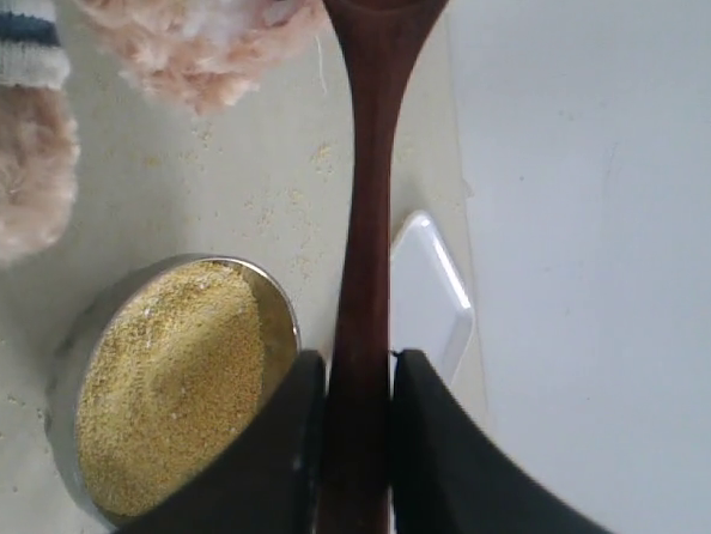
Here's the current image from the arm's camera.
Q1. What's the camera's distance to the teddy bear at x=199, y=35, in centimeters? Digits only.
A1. 19.8

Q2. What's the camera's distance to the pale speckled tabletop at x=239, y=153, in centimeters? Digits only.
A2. 38.3

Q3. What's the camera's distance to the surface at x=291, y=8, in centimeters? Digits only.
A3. 18.8

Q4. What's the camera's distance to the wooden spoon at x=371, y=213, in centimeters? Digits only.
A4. 10.9

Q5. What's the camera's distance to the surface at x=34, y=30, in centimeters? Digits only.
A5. 16.6

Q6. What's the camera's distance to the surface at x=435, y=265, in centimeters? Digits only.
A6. 60.4

